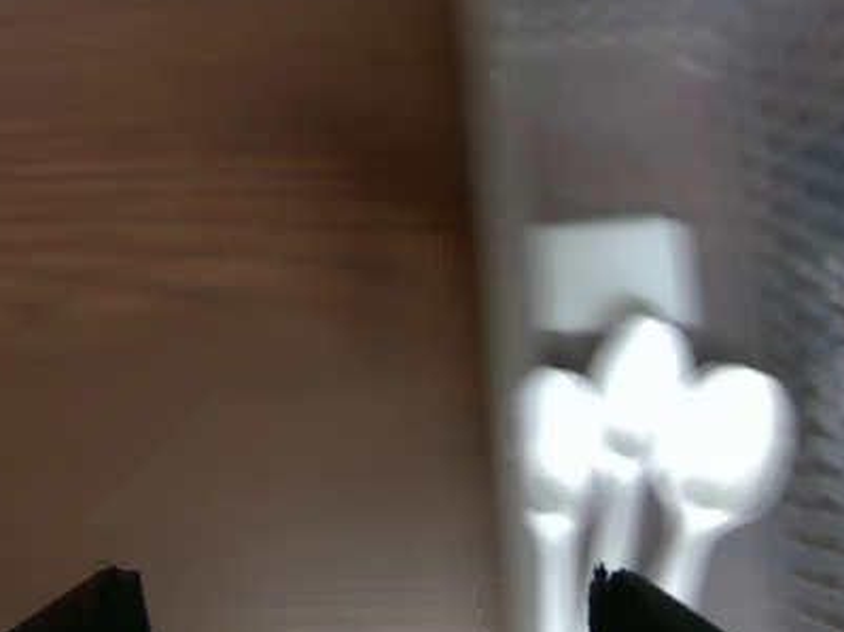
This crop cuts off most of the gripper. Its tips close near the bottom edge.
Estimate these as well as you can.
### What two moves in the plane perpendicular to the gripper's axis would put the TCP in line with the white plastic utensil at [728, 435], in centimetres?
14.9 centimetres right / 7.5 centimetres down

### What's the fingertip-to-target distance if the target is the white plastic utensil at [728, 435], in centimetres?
23.5 centimetres

